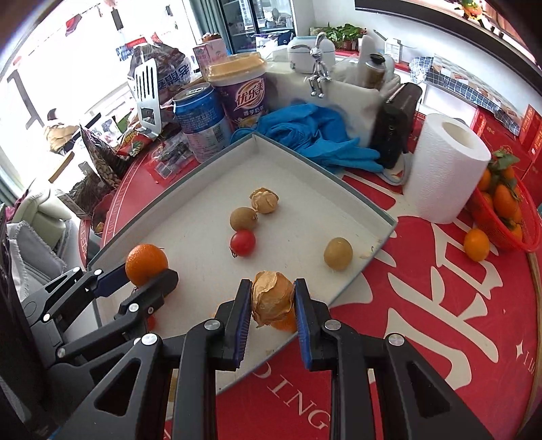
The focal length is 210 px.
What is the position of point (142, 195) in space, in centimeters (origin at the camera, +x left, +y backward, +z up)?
(21.0, -28.5, 5.8)

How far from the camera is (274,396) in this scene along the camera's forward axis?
0.13 m

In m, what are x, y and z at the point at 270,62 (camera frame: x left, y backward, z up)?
(0.005, -0.259, 0.276)

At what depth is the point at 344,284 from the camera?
6.71 inches

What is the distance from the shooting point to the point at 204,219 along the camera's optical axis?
23.0cm

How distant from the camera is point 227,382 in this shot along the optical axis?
139mm

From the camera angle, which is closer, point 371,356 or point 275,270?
point 371,356

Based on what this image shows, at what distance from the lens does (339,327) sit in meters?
0.07

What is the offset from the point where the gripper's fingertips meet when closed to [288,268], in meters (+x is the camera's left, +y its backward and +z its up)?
(-0.013, -0.057, 0.003)

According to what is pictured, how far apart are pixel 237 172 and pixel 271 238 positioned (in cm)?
11.2

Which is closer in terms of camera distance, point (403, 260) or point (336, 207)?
point (403, 260)

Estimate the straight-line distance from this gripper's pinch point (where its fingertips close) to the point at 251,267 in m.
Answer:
0.07

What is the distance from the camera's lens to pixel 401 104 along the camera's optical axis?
170 mm

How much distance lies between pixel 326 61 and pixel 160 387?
0.957 feet

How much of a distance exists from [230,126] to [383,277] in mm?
267

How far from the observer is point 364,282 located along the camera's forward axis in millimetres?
170

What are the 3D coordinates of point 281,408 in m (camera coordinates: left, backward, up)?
(-0.007, -0.124, -0.142)

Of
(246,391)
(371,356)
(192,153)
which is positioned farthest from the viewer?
(192,153)

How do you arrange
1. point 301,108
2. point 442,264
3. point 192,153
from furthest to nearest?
point 192,153 > point 301,108 > point 442,264

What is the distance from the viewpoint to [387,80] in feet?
0.59

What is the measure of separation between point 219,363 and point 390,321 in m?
0.15

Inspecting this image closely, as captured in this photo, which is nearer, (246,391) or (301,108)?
(246,391)

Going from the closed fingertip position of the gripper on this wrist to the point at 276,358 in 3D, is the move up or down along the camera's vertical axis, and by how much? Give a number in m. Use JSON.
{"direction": "down", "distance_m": 0.067}

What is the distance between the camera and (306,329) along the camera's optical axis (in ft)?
0.24

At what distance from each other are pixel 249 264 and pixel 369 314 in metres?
0.12

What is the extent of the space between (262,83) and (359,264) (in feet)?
0.81

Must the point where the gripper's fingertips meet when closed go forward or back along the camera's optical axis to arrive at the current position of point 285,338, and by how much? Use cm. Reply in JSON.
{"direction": "forward", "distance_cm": 2.5}
